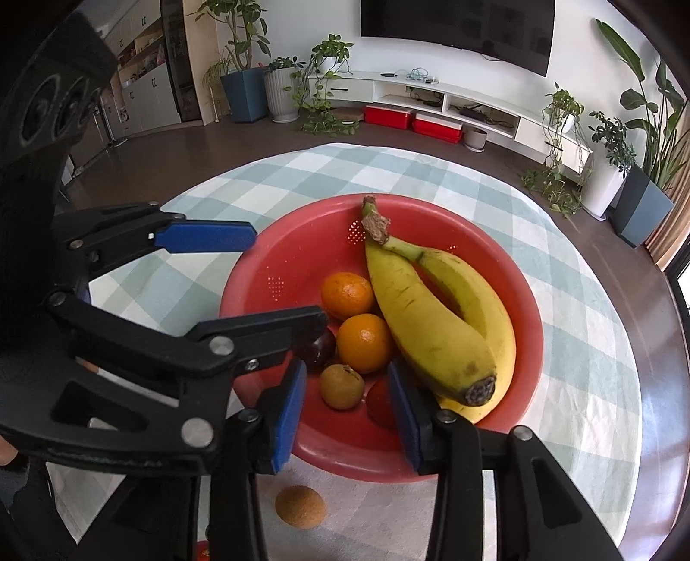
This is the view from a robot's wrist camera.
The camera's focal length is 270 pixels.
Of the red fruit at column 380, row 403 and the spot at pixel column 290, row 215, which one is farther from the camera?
the spot at pixel column 290, row 215

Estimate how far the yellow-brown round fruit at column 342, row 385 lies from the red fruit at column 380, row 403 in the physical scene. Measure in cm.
2.3 cm

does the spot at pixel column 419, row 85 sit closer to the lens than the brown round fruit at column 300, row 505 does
no

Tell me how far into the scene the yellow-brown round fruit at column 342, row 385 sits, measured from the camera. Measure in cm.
13.9 cm

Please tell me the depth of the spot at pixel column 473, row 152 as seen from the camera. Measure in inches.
57.8 in

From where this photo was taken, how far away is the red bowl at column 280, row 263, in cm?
17.9 cm

